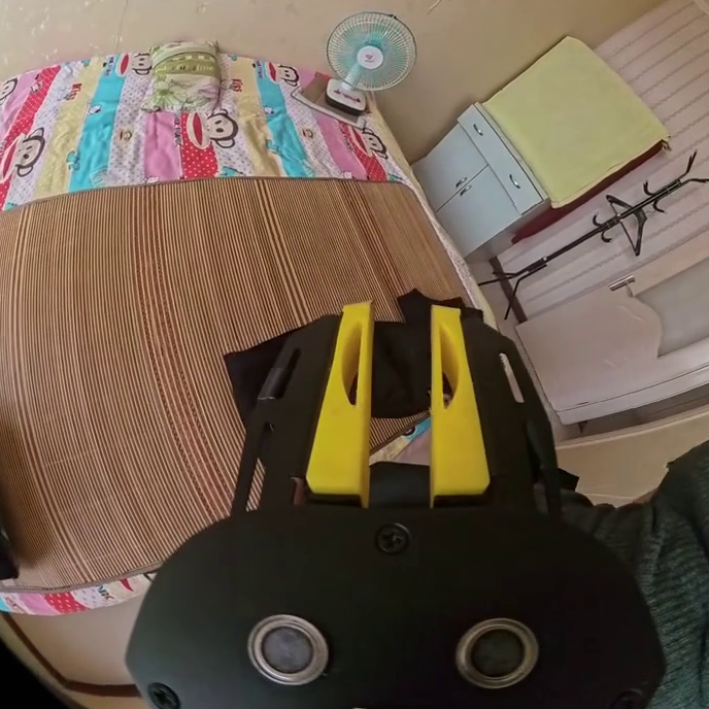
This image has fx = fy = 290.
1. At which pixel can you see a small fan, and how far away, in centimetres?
column 369, row 53, 95 cm
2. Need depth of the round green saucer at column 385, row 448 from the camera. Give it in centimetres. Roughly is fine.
Can't see any round green saucer.
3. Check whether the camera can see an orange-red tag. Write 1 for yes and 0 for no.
0
